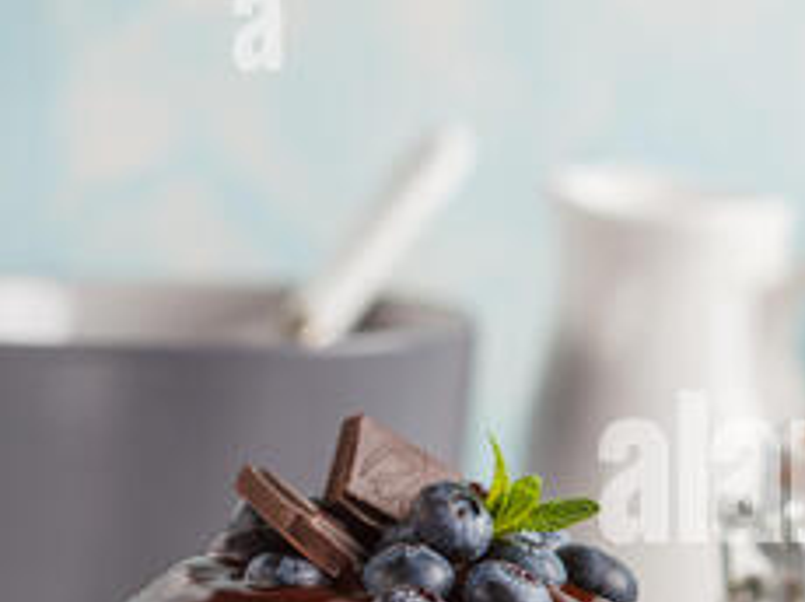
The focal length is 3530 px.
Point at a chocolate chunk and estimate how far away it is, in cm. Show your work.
Location: (379, 474)
Opposite edges: (330, 474), (456, 470)
Span in pixels = sqrt((456 - 330)^2 + (474 - 470)^2) = 126 px
Physical span ≈ 2.2 cm
Distance from the camera = focal length * physical span / span in pixels = 3530 * 2.2 / 126 = 61.6 cm
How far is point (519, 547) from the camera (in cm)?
59.9
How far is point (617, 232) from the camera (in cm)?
77.0
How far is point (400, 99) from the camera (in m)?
0.902
